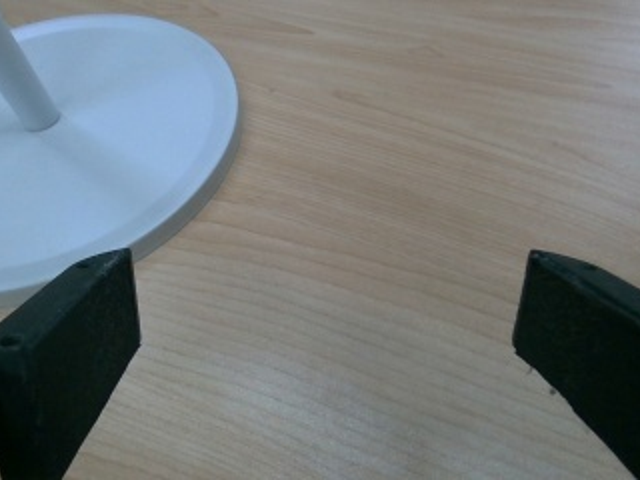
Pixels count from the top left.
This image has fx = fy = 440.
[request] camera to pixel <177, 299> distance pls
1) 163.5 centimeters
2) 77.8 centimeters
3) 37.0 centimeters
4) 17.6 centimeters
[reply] 4)
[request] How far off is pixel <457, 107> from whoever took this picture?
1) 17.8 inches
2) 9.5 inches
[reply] 2)
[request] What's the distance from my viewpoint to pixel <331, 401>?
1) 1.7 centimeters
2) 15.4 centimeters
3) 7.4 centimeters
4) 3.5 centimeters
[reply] 2)
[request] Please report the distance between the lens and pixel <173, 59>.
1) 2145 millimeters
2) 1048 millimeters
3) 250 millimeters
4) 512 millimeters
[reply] 3)
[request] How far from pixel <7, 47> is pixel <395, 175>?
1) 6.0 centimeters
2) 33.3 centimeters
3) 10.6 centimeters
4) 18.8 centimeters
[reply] 4)
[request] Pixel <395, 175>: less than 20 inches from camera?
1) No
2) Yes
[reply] 2)
